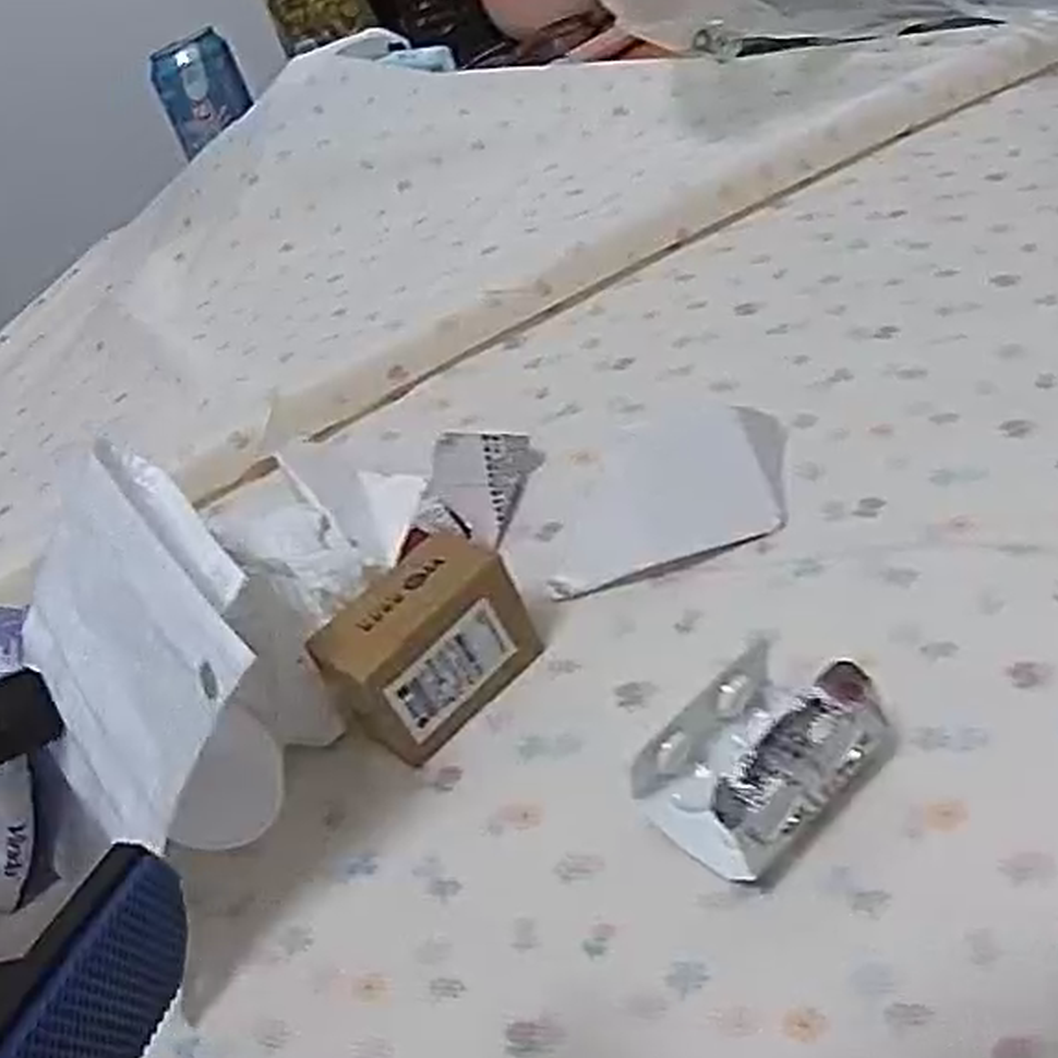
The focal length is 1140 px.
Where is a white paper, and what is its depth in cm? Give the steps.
Position in the image: (695, 482)
Edges: (573, 519), (780, 451)
Size in the image = sqrt((780 - 573)**2 + (519 - 451)**2) = 218 px
Actual size ~ 6.0 cm
Depth = focal length * actual size / size in the image = 1140 * 6.0 / 218 = 31.4 cm
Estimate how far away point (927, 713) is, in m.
0.23
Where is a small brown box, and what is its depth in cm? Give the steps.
Position in the image: (438, 634)
Edges: (350, 713), (506, 571)
Size in the image = sqrt((506 - 350)**2 + (713 - 571)**2) = 211 px
Actual size ~ 4.9 cm
Depth = focal length * actual size / size in the image = 1140 * 4.9 / 211 = 26.5 cm
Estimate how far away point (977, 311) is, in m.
0.35
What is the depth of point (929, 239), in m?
0.39
